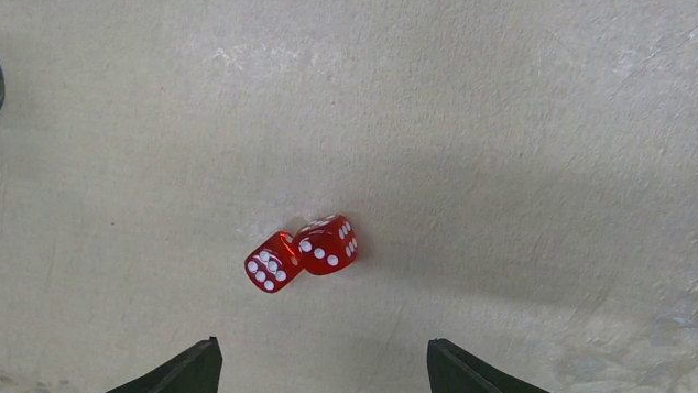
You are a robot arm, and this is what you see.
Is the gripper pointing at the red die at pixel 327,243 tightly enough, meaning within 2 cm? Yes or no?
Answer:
Yes.
